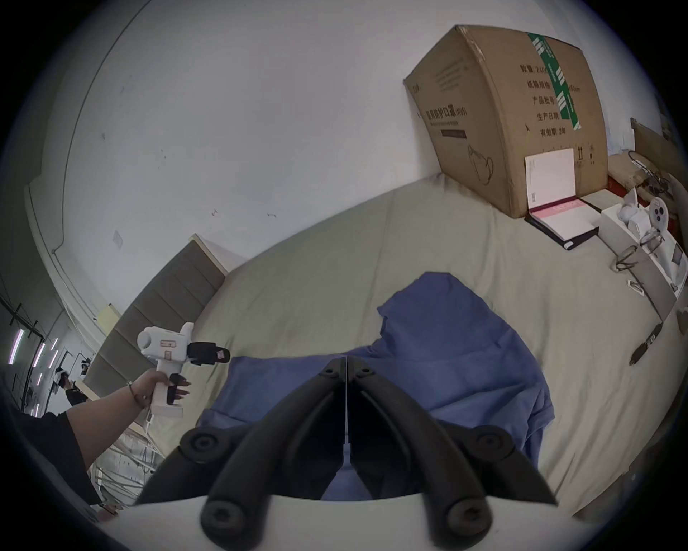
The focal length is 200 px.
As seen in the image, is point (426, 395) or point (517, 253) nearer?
point (426, 395)

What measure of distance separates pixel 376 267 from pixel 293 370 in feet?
1.046

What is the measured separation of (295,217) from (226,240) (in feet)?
1.719

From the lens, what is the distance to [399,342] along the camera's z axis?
324mm

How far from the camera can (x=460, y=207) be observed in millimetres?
547

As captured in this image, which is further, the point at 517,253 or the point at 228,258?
the point at 228,258

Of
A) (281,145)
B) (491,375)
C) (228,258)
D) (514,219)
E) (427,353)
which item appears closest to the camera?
(491,375)

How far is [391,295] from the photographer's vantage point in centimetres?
41.8

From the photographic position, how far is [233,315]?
72.5 cm

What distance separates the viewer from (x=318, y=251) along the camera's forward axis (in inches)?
30.45

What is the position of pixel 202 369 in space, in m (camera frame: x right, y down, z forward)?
(-0.488, 0.323, 0.544)

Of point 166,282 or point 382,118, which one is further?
point 166,282

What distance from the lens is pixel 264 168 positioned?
0.913 metres

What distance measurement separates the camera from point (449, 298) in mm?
336

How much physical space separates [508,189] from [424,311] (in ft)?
1.290

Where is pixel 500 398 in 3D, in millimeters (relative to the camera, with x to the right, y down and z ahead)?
(199, 156, 176)

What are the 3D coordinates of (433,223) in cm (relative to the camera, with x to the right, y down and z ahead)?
(26.3, -15.3, 54.9)

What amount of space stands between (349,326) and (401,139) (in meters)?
0.883

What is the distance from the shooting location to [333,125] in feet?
2.560

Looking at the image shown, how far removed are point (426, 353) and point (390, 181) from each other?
0.881 m

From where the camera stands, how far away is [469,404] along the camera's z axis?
0.192 meters

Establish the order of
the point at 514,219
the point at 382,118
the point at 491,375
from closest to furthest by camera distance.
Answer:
1. the point at 491,375
2. the point at 514,219
3. the point at 382,118

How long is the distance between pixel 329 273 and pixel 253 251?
84.7 centimetres
